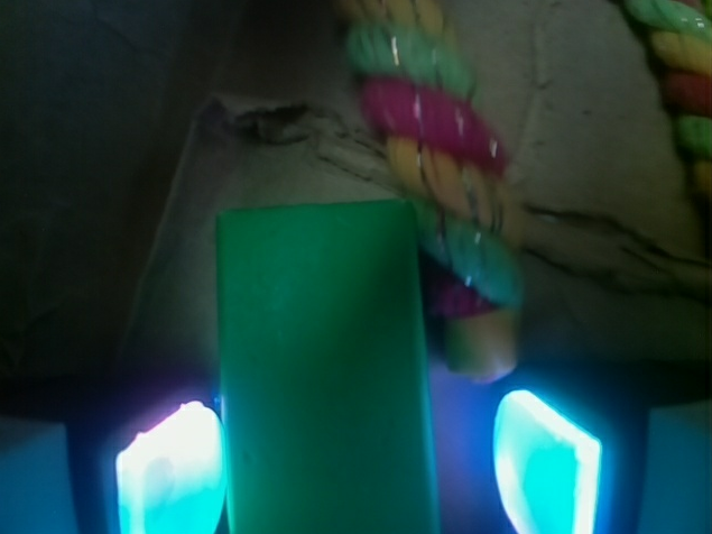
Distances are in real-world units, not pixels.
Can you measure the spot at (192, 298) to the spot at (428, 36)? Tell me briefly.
Around 3.3 in, point to point.

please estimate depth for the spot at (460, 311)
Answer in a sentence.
Its depth is about 3.0 in.

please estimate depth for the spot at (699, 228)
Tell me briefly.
Estimated at 3.5 in.

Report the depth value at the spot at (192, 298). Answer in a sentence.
The spot at (192, 298) sits about 3.8 in away.

